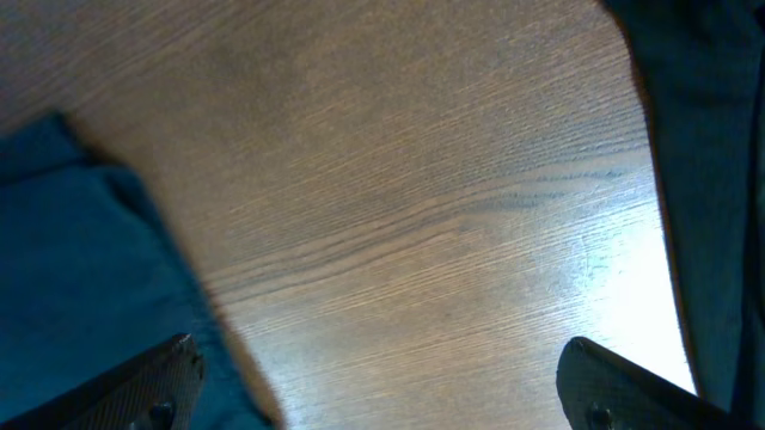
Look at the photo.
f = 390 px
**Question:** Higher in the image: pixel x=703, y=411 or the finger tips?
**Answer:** the finger tips

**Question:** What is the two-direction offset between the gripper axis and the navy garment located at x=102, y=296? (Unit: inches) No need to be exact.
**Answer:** left: 9; down: 5

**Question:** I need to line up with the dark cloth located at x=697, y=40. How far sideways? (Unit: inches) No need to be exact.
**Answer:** right: 6

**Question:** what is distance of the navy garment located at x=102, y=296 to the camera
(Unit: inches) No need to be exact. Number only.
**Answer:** 12

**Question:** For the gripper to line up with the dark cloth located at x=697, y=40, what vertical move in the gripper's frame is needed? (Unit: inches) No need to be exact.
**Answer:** up: 3

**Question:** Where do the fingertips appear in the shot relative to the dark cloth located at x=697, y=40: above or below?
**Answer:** below

